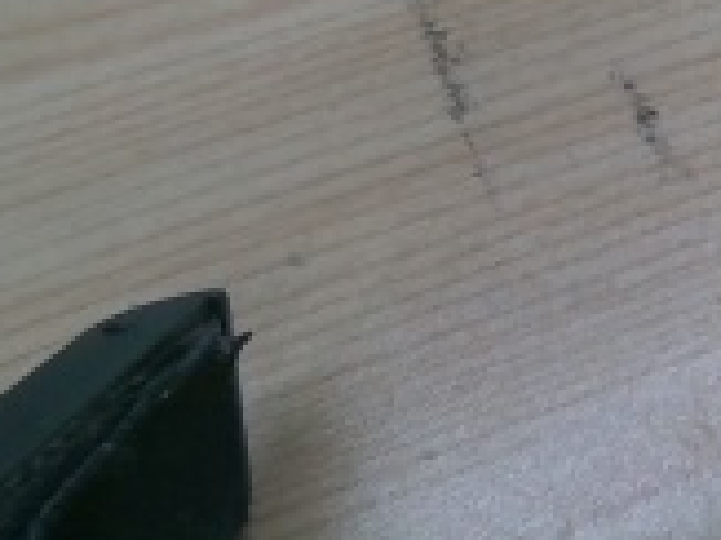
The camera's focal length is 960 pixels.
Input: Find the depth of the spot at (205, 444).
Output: About 3.3 inches.
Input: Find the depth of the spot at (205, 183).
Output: About 4.9 inches.
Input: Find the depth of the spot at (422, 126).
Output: About 4.7 inches.
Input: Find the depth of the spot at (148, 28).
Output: About 5.4 inches.
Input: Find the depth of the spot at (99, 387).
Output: About 3.0 inches.
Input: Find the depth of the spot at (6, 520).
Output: About 2.5 inches.
